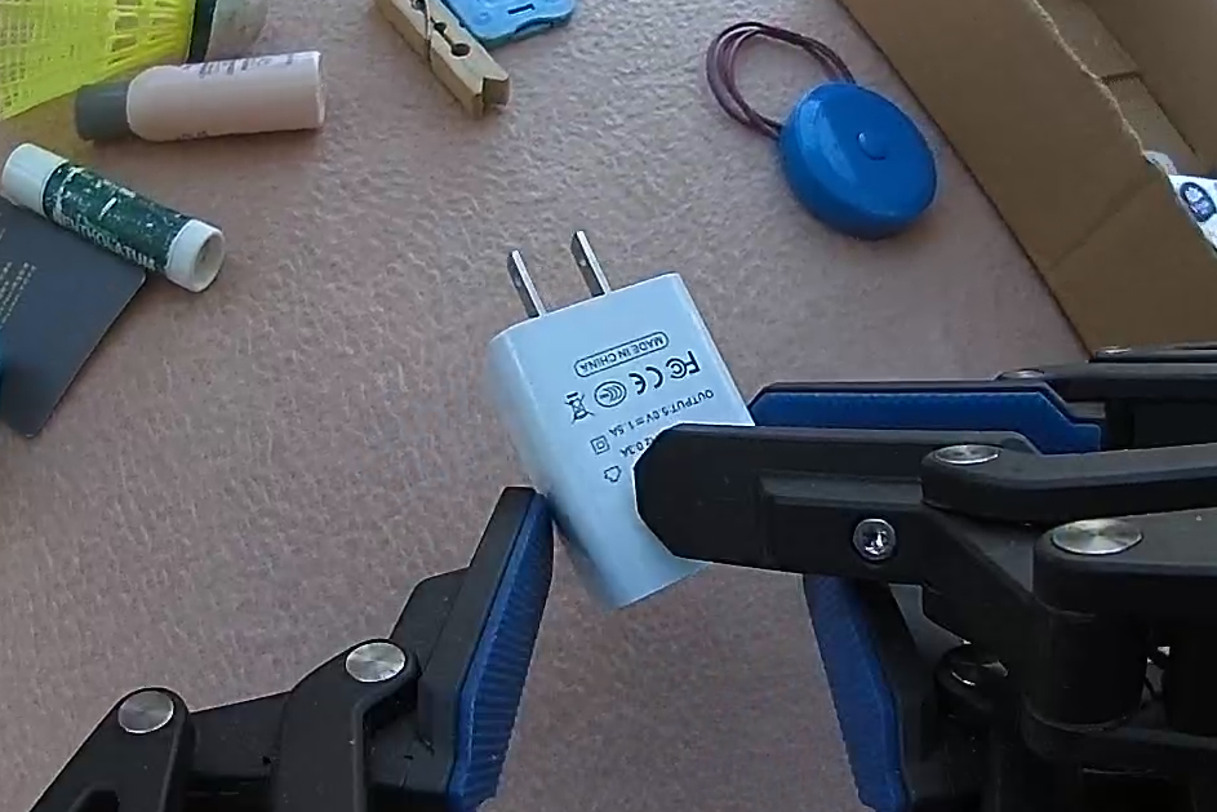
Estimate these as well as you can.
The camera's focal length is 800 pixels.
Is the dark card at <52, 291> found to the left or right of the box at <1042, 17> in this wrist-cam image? left
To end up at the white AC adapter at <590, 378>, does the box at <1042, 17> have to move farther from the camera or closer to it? closer
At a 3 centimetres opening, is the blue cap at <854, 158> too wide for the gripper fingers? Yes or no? Yes.
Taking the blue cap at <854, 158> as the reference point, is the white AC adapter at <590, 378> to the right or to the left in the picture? left
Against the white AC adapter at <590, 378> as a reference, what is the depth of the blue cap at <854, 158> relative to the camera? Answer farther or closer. farther
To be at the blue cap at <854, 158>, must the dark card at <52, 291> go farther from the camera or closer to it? farther
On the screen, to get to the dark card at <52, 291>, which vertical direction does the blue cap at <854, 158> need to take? down
